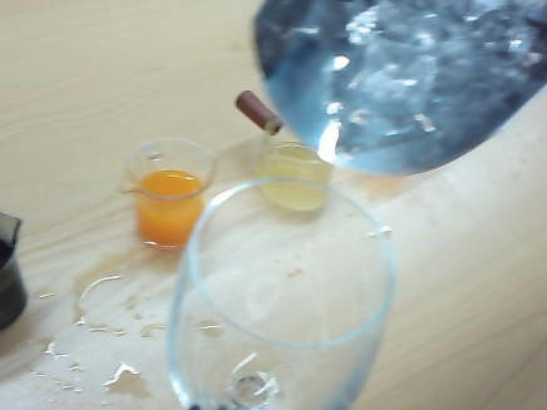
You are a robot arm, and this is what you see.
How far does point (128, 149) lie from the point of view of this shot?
47.7 cm.
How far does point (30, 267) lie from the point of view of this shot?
38.9 cm.
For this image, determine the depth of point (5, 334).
35.5 cm.
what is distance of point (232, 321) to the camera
37.8 cm.
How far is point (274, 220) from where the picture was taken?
44.8 cm.
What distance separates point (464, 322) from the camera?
40.9 cm.
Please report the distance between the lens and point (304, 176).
43.7 cm.
